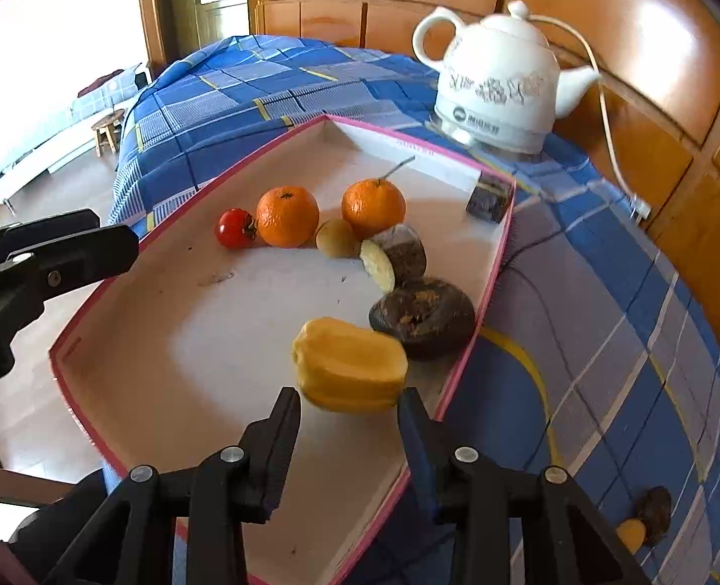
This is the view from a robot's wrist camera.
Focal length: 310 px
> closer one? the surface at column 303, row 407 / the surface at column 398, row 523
The surface at column 398, row 523
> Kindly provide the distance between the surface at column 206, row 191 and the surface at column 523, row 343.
Around 21.6 centimetres
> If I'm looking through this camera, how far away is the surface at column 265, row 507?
Around 6.0 centimetres
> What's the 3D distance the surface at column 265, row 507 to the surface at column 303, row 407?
Around 7.7 centimetres
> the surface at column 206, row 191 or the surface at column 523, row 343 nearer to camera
The surface at column 523, row 343
